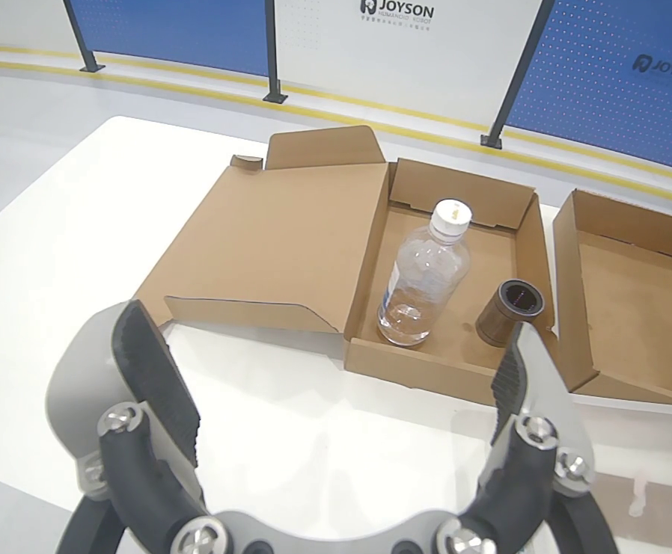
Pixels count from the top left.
If I'm looking through this camera, how far away is the dark cylindrical bushing at x=510, y=313 in feet?
1.2 ft
At what distance from the camera does the point at x=648, y=122 appear in feet?
6.6 ft
If I'm looking through this camera, how far away is the point at x=1, y=232 in feet?
1.6 ft
